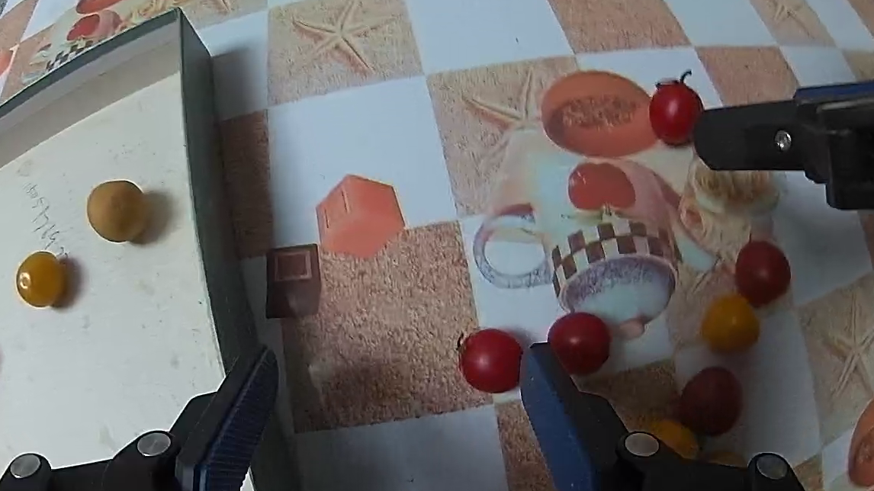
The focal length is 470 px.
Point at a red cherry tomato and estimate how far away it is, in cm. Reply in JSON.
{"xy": [491, 358], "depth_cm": 13.2}
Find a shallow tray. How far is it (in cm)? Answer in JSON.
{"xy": [200, 166], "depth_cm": 14.8}
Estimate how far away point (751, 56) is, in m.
0.176
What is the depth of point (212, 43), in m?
0.205
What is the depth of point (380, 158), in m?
0.174
